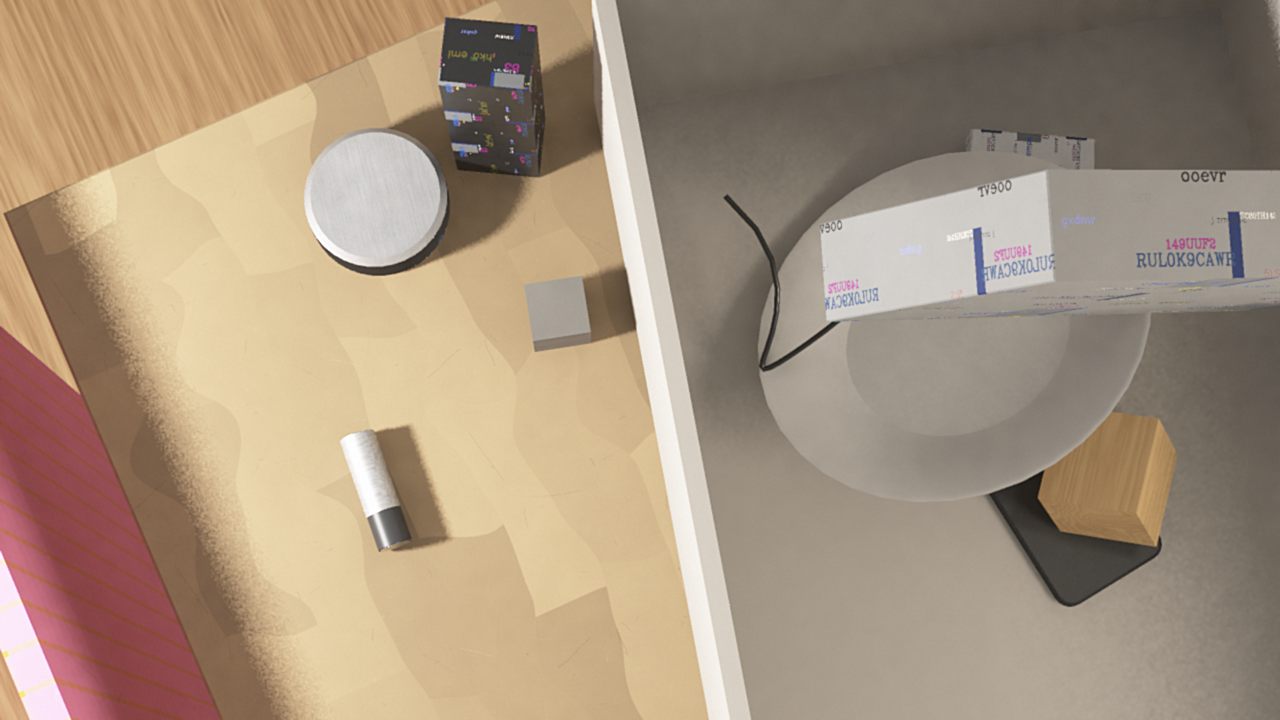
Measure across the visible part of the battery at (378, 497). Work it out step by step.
True span ≈ 7.2 cm
Edge pixels: (355, 432), (396, 547)
Span in pixels = sqrt((396 - 355)^2 + (547 - 432)^2) = 122 px
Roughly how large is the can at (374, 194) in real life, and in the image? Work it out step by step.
True span ≈ 8.8 cm
Edge pixels: (354, 132), (400, 272)
Span in pixels = sqrt((400 - 354)^2 + (272 - 132)^2) = 147 px
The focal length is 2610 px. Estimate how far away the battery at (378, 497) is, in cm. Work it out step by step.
Distance from the camera = focal length * true span / span in pixels = 2610 * 7.2 / 122 = 154.0 cm
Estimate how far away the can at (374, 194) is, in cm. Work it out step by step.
Distance from the camera = focal length * true span / span in pixels = 2610 * 8.8 / 147 = 156.2 cm
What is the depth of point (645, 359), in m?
1.53
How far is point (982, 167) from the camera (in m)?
1.55
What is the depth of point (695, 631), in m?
1.50
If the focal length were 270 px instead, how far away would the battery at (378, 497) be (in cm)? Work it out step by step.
Distance from the camera = focal length * true span / span in pixels = 270 * 7.2 / 122 = 15.9 cm
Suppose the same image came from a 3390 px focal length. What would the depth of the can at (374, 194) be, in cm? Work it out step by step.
Distance from the camera = focal length * true span / span in pixels = 3390 * 8.8 / 147 = 202.9 cm
